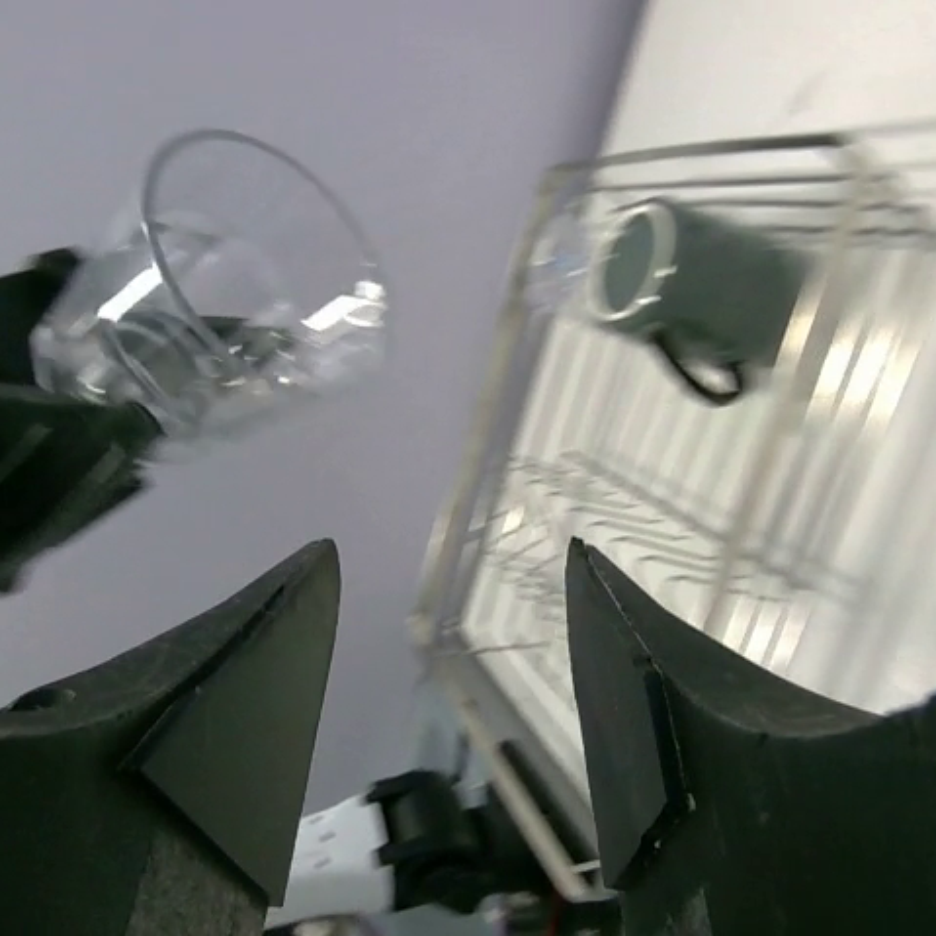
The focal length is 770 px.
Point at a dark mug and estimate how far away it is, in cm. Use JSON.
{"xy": [688, 282], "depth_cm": 43.2}
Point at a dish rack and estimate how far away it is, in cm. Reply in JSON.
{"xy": [866, 526], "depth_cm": 41.0}
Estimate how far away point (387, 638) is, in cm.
84.1
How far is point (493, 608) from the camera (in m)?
0.768
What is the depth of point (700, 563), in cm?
51.7
